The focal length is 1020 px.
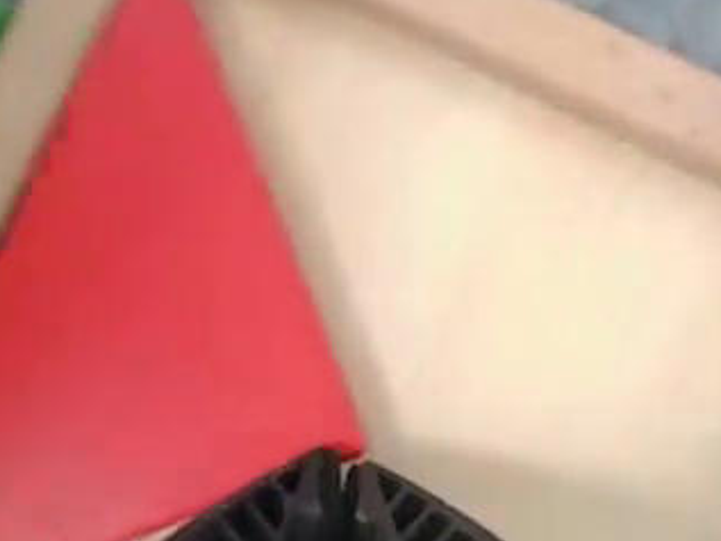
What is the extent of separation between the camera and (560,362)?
0.128 metres

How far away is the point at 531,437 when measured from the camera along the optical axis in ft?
0.415

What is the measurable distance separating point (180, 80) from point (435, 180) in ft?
0.110

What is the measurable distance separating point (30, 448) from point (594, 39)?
83 millimetres

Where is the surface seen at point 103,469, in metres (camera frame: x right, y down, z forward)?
(-0.030, 0.024, 0.122)

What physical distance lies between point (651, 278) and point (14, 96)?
3.20 inches

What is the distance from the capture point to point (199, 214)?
125mm

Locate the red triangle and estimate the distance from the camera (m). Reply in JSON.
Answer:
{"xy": [103, 348], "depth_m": 0.124}

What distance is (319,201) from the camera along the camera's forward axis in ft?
0.431

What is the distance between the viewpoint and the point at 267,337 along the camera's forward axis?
12.3 centimetres

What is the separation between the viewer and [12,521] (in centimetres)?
12.2

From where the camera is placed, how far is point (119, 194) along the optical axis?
12.6 cm

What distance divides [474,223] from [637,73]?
0.088 feet

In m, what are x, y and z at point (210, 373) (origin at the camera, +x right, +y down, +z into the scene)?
(-0.018, 0.012, 0.123)

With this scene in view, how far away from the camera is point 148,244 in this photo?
125mm
